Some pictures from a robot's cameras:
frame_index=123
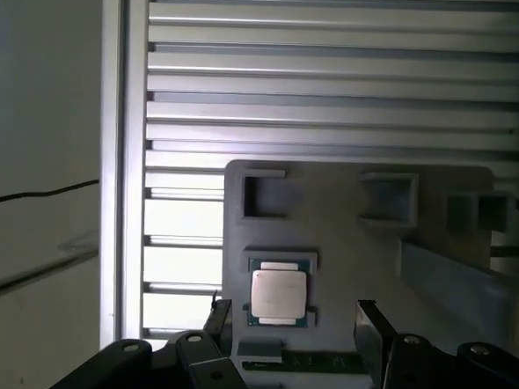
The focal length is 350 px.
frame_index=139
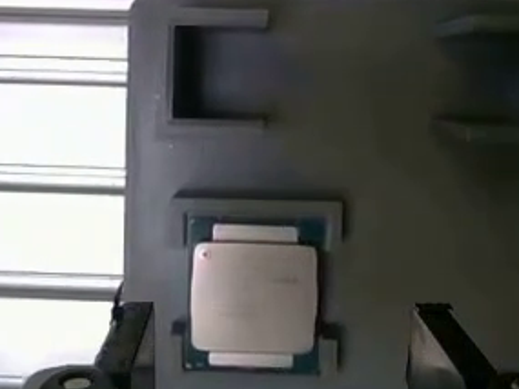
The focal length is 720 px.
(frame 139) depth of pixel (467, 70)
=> The camera sees pixel (467, 70) at a depth of 0.252 metres.
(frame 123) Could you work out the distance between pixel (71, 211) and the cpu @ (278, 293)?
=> A string stretched from pixel (71, 211) to the cpu @ (278, 293) would measure 1.089 metres.
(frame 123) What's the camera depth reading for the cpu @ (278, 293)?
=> The scene depth at the cpu @ (278, 293) is 0.266 metres.
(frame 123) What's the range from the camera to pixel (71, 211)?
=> The depth of pixel (71, 211) is 1.150 metres.
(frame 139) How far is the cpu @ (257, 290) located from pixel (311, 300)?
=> A string stretched from the cpu @ (257, 290) to pixel (311, 300) would measure 0.019 metres.
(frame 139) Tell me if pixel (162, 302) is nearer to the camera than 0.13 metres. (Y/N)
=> N.
